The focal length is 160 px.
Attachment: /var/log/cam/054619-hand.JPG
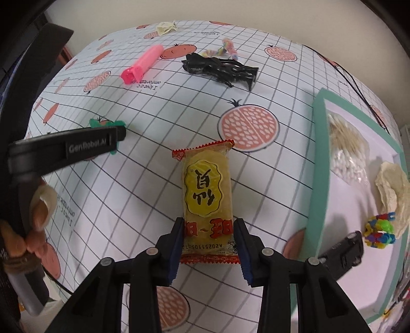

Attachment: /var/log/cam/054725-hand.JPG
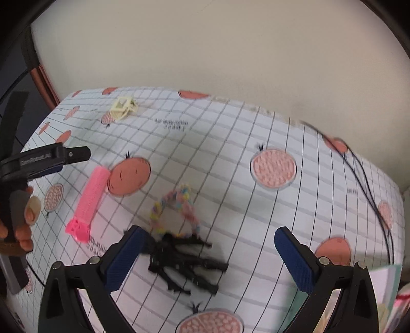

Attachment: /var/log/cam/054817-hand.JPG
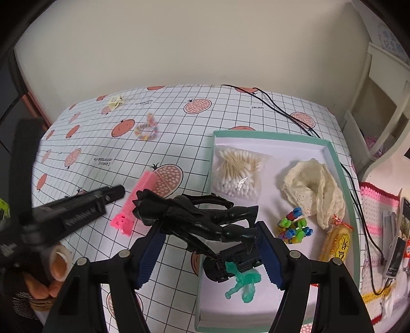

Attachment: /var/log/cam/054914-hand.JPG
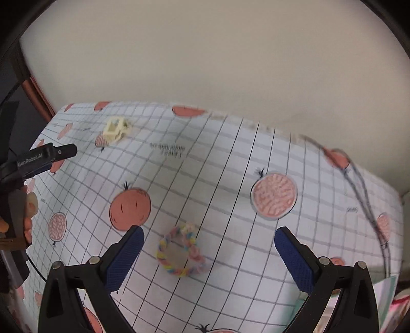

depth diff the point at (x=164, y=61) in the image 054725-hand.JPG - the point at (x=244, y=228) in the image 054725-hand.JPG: 13 centimetres
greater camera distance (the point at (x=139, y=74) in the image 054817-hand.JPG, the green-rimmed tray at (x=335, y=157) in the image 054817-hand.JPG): the point at (x=139, y=74) in the image 054817-hand.JPG
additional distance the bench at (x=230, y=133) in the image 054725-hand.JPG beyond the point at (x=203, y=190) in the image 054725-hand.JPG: 4 centimetres
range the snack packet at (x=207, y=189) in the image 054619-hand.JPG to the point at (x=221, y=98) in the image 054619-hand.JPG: 12 centimetres
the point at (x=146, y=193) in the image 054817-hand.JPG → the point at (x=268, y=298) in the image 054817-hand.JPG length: 19 centimetres
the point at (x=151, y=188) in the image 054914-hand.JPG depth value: 21 centimetres
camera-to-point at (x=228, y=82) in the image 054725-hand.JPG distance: 28 centimetres
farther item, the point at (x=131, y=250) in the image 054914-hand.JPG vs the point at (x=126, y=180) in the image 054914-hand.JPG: the point at (x=126, y=180) in the image 054914-hand.JPG
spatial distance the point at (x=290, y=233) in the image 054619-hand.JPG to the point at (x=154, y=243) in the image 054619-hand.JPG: 13 centimetres
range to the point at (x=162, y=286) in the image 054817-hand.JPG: 17 centimetres
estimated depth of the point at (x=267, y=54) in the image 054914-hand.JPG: 18 centimetres
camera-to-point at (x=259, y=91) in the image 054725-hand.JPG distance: 27 centimetres
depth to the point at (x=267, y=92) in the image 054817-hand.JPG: 37 centimetres
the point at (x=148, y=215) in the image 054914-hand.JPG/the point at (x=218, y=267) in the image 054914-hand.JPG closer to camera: the point at (x=218, y=267) in the image 054914-hand.JPG
